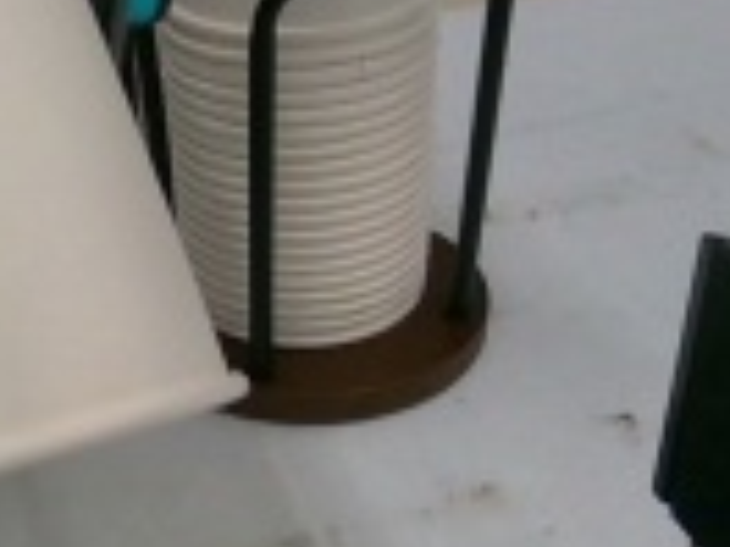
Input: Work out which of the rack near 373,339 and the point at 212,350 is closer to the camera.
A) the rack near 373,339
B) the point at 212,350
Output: B
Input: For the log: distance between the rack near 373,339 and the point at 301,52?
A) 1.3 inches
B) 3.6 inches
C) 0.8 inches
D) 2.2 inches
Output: B
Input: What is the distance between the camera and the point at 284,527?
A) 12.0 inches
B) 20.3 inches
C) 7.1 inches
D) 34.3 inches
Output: A
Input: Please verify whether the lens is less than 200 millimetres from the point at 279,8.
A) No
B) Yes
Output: A
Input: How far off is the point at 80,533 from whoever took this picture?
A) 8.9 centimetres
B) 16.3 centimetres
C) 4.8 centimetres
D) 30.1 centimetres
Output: D
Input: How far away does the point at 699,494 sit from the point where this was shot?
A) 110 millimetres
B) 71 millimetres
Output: A
